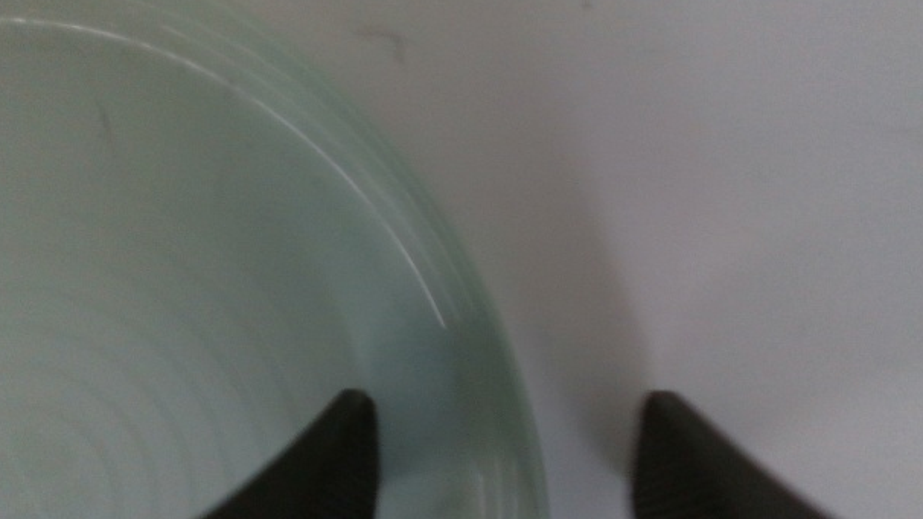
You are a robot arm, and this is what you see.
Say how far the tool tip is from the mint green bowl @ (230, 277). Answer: 6.0 centimeters
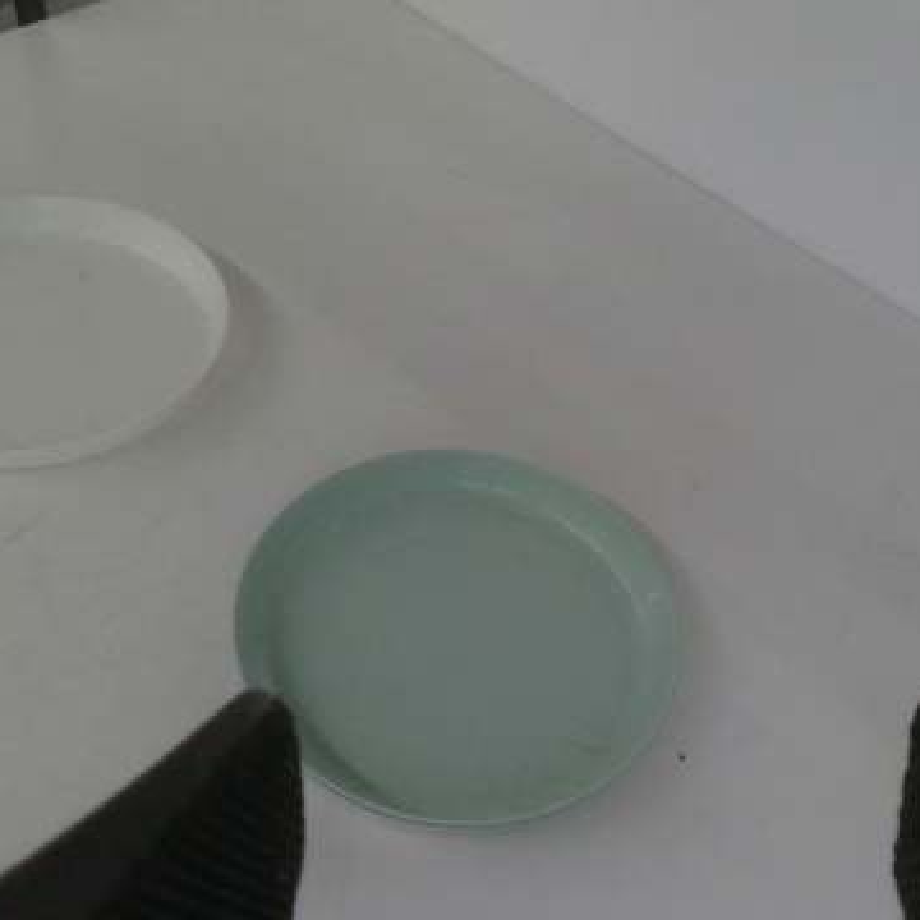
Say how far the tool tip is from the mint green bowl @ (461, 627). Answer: 38.8 centimeters
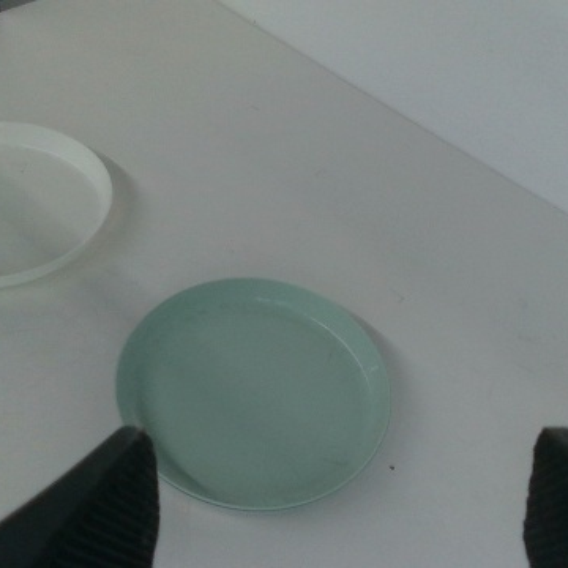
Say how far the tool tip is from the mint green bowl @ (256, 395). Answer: 38.6 centimeters
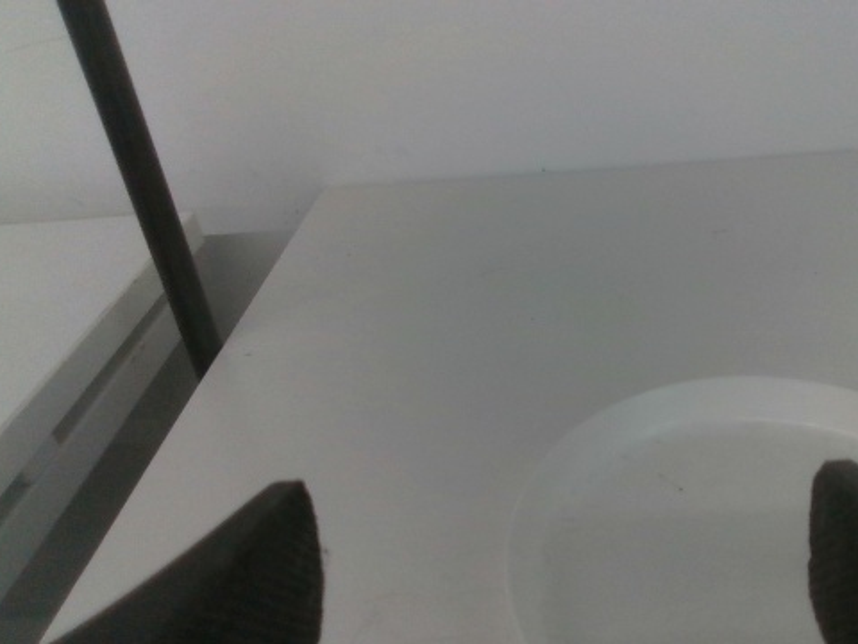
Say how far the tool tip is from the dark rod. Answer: 35.6 centimeters
